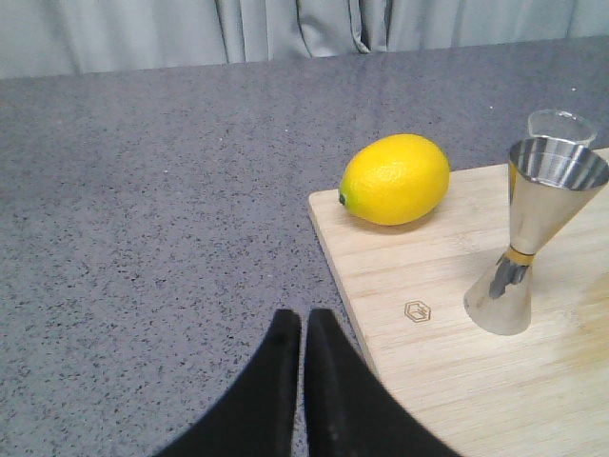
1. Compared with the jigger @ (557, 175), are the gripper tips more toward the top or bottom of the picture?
Bottom
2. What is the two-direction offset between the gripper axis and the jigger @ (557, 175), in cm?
13.5 centimetres right, 0.1 centimetres up
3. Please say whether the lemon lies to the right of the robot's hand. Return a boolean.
True
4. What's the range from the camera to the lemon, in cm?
Approximately 33.2 centimetres
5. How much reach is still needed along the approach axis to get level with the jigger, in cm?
Approximately 14.0 centimetres
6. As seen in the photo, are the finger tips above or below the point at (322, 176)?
Below
